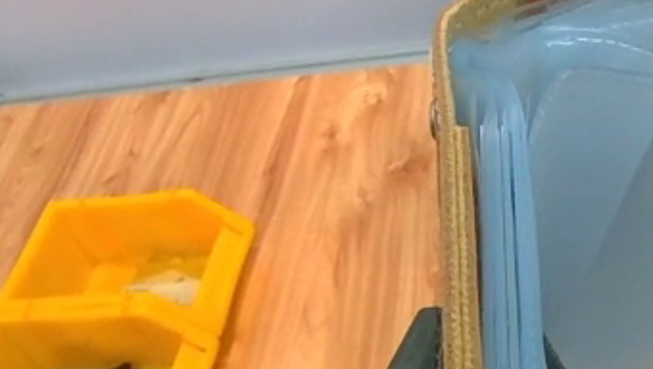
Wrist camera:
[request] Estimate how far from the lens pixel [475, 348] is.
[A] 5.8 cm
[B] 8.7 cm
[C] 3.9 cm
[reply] [B] 8.7 cm
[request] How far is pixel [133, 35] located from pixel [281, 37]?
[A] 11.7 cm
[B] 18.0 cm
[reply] [B] 18.0 cm
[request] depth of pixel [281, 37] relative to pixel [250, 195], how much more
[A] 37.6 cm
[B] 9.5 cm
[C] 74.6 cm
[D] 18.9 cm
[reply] [D] 18.9 cm
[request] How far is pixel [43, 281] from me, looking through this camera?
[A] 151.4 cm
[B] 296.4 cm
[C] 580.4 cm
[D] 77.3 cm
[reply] [D] 77.3 cm
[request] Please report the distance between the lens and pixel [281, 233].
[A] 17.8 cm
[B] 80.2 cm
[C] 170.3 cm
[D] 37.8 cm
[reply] [B] 80.2 cm
